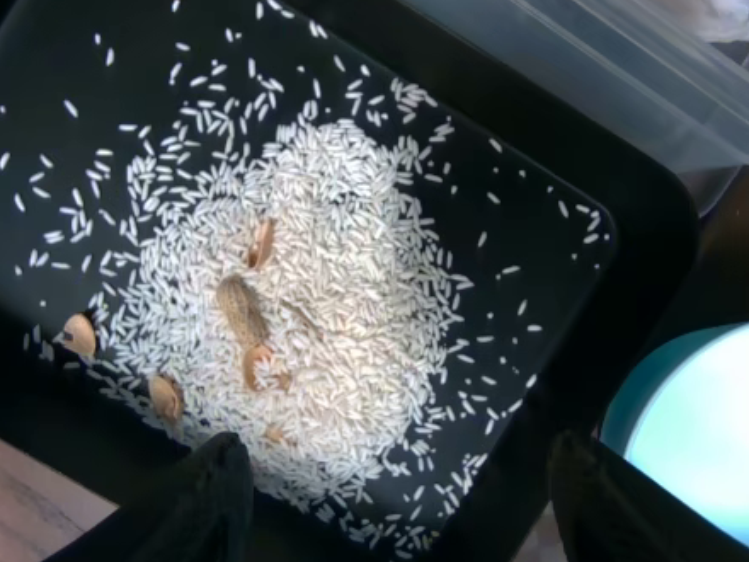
<question>which way to nudge the arm for the black tray at 26,401, left or right</question>
<answer>left</answer>
<question>Please estimate how far the black tray at 26,401 lies ahead of the gripper tips along its pointing axis. Measure in centimetres.</question>
<answer>8.1</answer>
